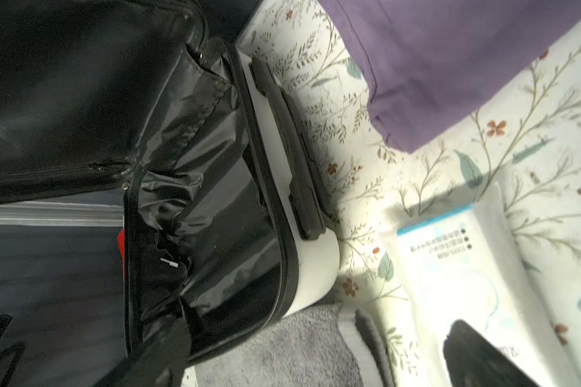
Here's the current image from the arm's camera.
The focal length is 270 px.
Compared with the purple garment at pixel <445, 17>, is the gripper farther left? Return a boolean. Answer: True
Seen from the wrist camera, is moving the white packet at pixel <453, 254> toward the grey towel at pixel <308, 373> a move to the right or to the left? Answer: Left
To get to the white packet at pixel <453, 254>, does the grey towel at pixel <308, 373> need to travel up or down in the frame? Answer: Up
